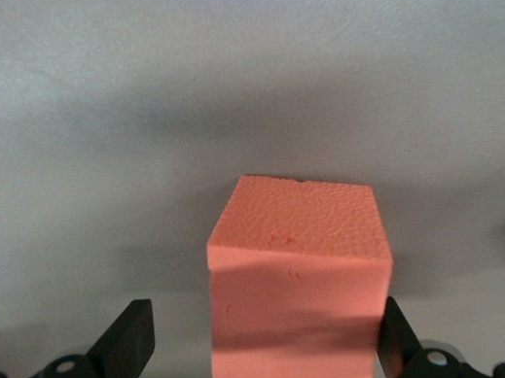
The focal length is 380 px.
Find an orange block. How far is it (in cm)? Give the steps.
Position in the image: (299, 254)
Opposite edges: (210, 278), (386, 294)
Size in pixels = sqrt((386 - 210)^2 + (294 - 278)^2) = 177 px
Actual size: about 5.7 cm
Depth = focal length * actual size / size in pixels = 380 * 5.7 / 177 = 12.2 cm
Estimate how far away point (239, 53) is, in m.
0.154
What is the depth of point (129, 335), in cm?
12.7
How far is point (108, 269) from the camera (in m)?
0.196
